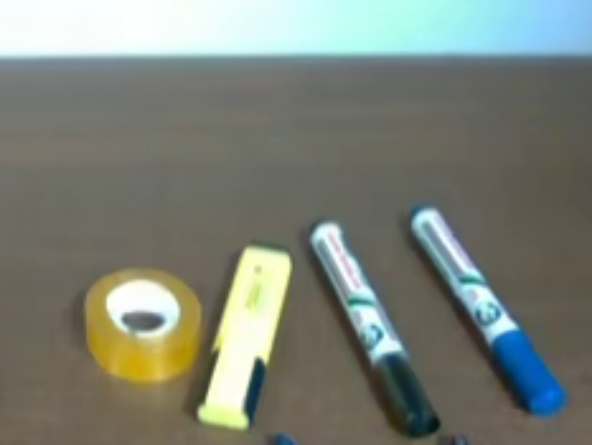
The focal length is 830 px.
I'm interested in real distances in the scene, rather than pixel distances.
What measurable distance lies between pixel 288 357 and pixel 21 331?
126 millimetres

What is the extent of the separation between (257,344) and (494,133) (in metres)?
0.27

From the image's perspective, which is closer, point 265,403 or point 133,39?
point 265,403

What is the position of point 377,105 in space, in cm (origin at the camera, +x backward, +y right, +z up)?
(-59.3, 5.1, 7.9)

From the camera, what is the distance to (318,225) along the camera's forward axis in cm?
47.1

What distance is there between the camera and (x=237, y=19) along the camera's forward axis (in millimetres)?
622

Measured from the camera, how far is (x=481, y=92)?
2.038ft

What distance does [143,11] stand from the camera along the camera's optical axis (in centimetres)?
60.6

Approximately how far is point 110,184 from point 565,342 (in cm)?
25.4

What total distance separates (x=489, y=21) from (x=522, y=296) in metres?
0.28

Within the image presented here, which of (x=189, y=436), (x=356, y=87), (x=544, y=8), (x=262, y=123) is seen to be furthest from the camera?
(x=544, y=8)

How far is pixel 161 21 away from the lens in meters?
0.61

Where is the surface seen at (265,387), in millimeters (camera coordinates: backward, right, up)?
(-368, -14, -73)

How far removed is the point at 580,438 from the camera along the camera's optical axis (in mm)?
370

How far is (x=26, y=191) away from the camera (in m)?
0.47

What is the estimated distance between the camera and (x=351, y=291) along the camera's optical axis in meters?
0.41

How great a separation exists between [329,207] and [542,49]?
0.913 ft

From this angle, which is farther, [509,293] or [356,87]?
[356,87]

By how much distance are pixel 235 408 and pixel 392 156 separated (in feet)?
0.81

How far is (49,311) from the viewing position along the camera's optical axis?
0.39 metres

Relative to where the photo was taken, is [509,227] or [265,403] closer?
[265,403]

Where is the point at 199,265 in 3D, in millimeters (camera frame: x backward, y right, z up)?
(-430, -51, -23)

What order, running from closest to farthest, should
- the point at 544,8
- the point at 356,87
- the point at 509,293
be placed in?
the point at 509,293 < the point at 356,87 < the point at 544,8
